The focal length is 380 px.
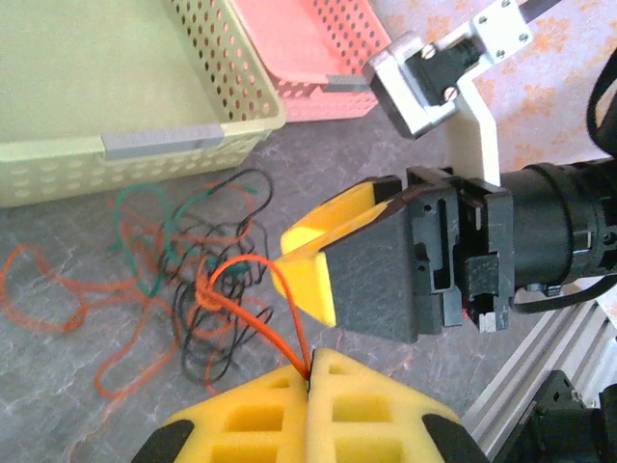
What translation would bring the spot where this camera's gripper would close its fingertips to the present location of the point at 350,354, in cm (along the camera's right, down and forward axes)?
(4.1, 7.6, 24.9)

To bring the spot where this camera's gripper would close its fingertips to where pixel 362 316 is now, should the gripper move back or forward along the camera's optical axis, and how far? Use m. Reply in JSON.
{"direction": "forward", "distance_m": 0.065}

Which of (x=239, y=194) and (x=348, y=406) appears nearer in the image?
(x=348, y=406)

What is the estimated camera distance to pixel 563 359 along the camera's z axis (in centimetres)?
50.7

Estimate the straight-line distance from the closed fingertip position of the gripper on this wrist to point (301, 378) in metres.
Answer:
0.015

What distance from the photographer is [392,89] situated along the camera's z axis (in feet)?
0.530

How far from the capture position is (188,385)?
26.6cm

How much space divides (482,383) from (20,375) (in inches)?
16.42

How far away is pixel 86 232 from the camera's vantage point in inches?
10.76

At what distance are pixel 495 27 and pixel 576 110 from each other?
55.1cm

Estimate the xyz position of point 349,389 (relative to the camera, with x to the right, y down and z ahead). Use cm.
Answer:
(0.9, 3.0, 7.3)

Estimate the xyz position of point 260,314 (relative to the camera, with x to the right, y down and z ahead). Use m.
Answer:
(-0.036, 0.068, 0.314)

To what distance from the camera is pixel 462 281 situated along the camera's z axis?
15.2 centimetres

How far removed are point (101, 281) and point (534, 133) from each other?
655 millimetres

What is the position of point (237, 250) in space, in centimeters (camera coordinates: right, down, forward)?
(-5.8, 1.6, 33.0)

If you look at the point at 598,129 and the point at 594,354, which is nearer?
the point at 598,129

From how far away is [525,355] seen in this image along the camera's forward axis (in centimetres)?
47.0

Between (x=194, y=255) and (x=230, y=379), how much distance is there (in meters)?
0.101

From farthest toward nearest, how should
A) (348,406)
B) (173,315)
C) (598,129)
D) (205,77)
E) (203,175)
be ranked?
(205,77) → (203,175) → (173,315) → (598,129) → (348,406)

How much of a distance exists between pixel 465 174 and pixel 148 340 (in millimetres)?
229

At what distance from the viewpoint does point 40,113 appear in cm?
28.8

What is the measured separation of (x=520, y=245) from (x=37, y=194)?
28.9 centimetres

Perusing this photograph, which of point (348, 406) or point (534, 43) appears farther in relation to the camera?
point (534, 43)

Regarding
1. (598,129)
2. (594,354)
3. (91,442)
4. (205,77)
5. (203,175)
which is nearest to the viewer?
(598,129)

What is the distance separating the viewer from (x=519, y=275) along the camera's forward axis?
169 mm

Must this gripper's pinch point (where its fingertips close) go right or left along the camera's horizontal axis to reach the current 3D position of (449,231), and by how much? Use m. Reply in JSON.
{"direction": "right", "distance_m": 0.057}

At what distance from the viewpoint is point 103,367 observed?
245 millimetres
